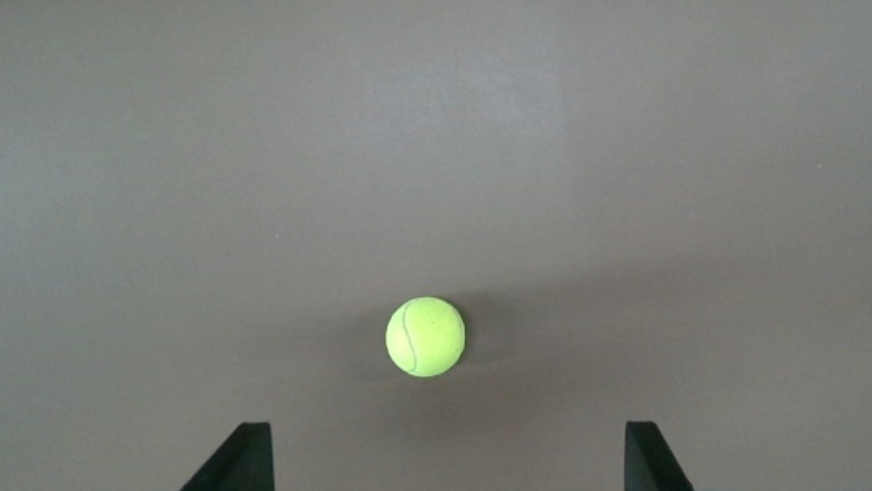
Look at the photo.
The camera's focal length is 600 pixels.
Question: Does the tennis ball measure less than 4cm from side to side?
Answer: No.

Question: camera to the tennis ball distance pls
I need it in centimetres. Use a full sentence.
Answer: From the lens, the tennis ball is about 48.5cm away.

